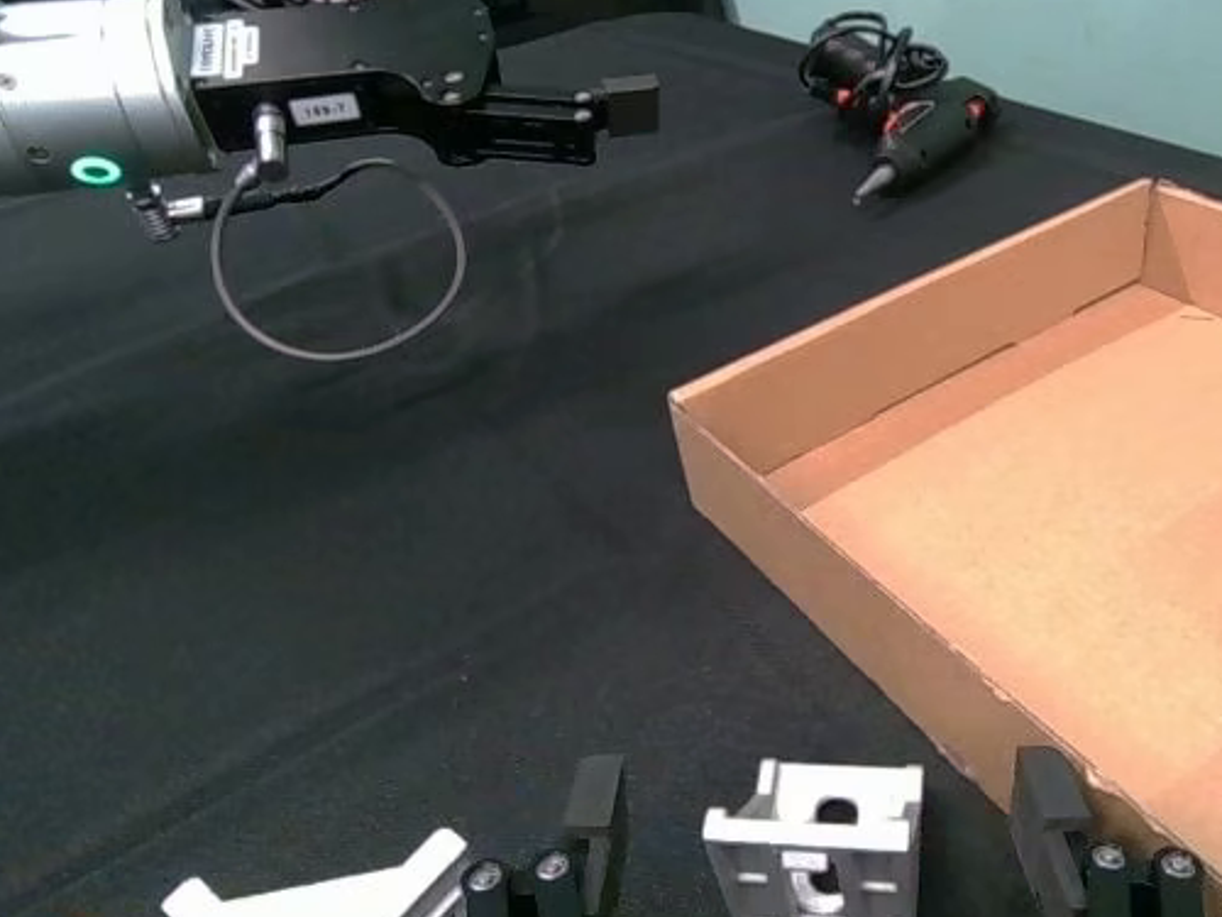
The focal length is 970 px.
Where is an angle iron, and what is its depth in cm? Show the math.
Location: (817, 844)
Opposite edges: (708, 859), (916, 865)
Span in pixels = √((916 - 708)² + (865 - 859)²) = 208 px
Real span ≈ 3.5 cm
Depth = focal length × real span / span in pixels = 970 × 3.5 / 208 = 16.3 cm
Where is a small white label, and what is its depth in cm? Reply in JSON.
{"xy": [331, 111], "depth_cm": 32.0}
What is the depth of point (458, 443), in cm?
33.8
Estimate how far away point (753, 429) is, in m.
0.290
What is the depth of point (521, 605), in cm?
27.1
